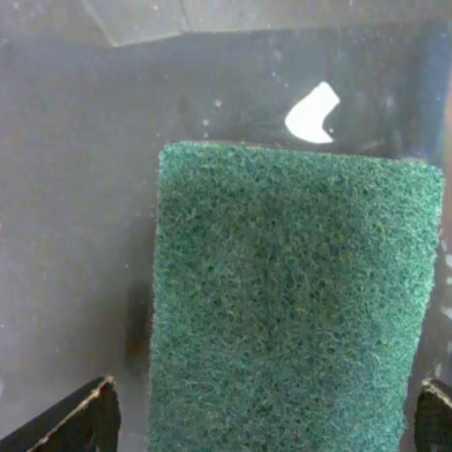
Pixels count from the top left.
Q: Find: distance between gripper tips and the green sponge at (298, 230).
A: About 39 millimeters
